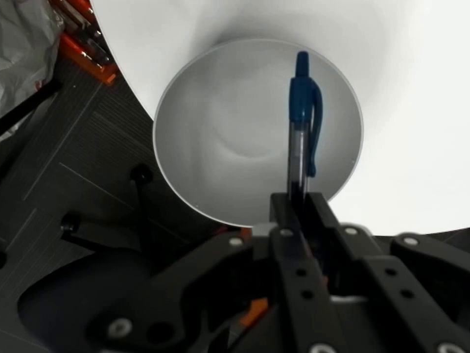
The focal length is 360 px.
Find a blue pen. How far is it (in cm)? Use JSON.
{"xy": [305, 94], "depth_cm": 16.5}
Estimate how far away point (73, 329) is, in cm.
109.2
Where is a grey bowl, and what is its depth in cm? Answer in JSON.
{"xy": [222, 113], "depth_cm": 34.7}
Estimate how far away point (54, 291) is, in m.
1.02
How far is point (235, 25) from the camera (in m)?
0.31
